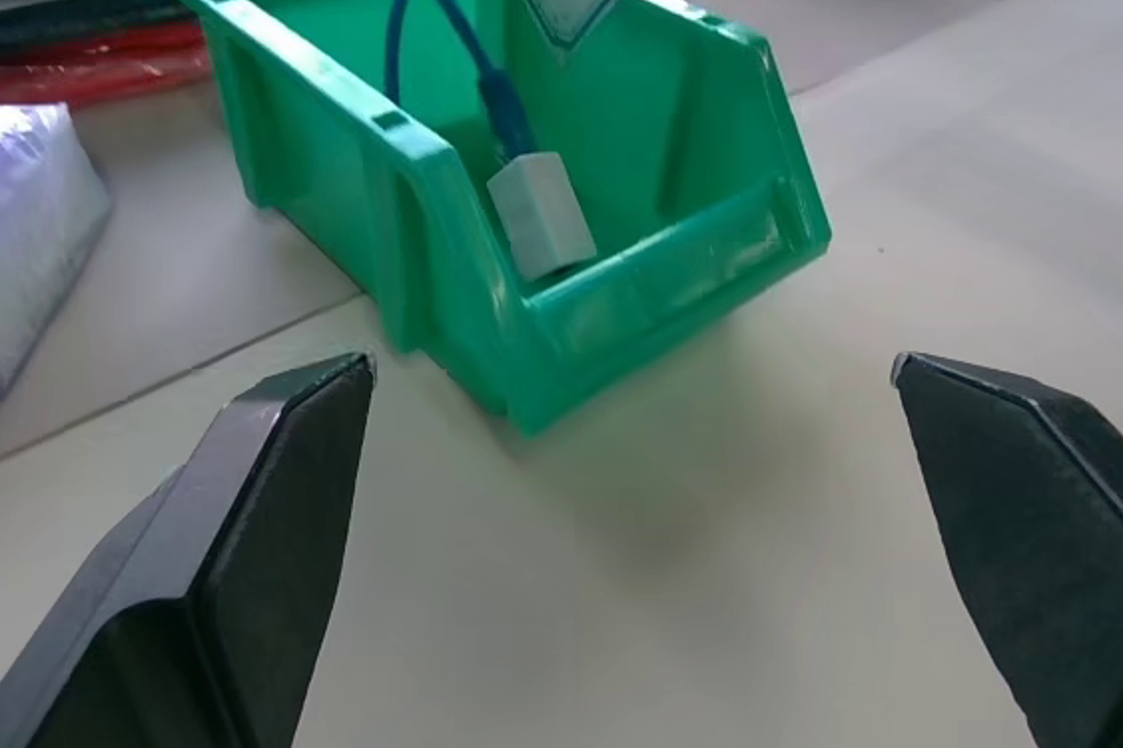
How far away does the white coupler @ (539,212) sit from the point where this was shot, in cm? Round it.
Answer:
That's 25 centimetres.
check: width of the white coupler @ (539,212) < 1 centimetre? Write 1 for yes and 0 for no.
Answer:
0
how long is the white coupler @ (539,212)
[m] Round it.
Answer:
My estimate is 0.04 metres.
